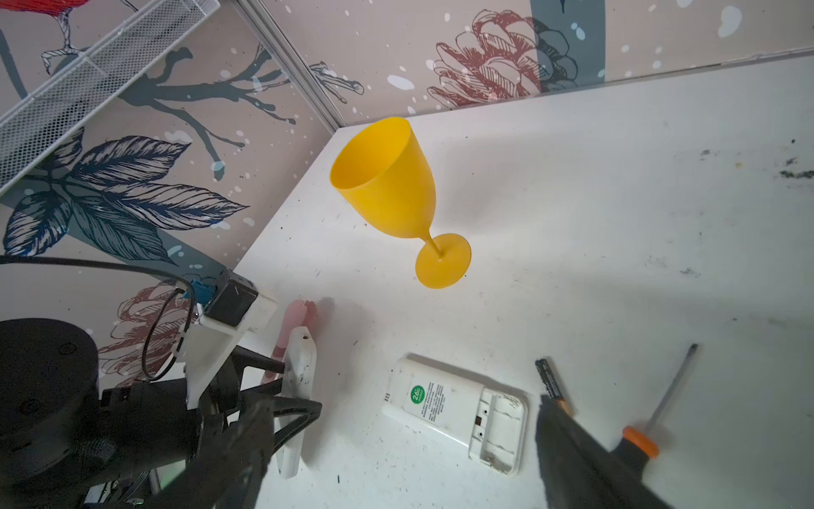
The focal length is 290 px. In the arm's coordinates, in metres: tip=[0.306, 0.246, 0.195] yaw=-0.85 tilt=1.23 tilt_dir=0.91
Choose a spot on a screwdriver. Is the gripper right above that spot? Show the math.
Screwdriver: at (637, 449)
Going straight down, the gripper lands at: (512, 468)
Error right in the image ≈ 0.082 m
Error up in the image ≈ 0.004 m
Image right, in the arm's axes = (cos(yaw), sin(yaw)) = (cos(-0.85), sin(-0.85)) = (0.660, -0.751)
Image up, in the arm's axes = (-sin(yaw), cos(yaw)) = (0.751, 0.660)
Move = error right × image right + error up × image up = 0.082 × (0.660, -0.751) + 0.004 × (0.751, 0.660) = (0.057, -0.059) m
New position = tip + move = (0.306, 0.246) + (0.057, -0.059) = (0.363, 0.187) m
Length of the move = √(0.057² + (-0.059)²) = 0.082 m
Lined up (within 0.02 m)? 0.082 ≥ 0.02, so no
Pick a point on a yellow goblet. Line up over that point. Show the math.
Yellow goblet: at (383, 156)
Going straight down, the gripper lands at: (512, 468)
Error right in the image ≈ -0.043 m
Error up in the image ≈ 0.230 m
Image right, in the arm's axes = (cos(yaw), sin(yaw)) = (cos(-0.85), sin(-0.85)) = (0.660, -0.751)
Image up, in the arm's axes = (-sin(yaw), cos(yaw)) = (0.751, 0.660)
Move = error right × image right + error up × image up = -0.043 × (0.660, -0.751) + 0.230 × (0.751, 0.660) = (0.144, 0.184) m
New position = tip + move = (0.306, 0.246) + (0.144, 0.184) = (0.450, 0.430) m
Length of the move = √(0.144² + 0.184²) = 0.234 m
Lined up before the move (within 0.02 m)? 0.234 ≥ 0.02, so no
